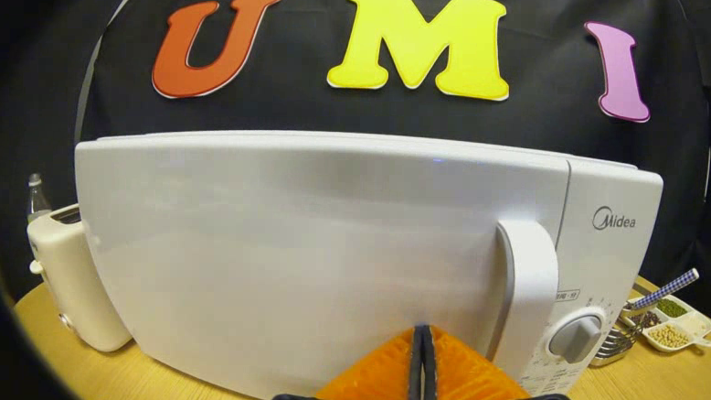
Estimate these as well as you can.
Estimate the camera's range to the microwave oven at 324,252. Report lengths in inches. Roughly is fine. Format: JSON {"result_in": 5}
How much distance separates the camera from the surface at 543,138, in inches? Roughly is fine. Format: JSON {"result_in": 18}
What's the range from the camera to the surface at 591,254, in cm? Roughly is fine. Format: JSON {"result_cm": 10}
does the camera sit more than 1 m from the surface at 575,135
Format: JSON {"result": false}
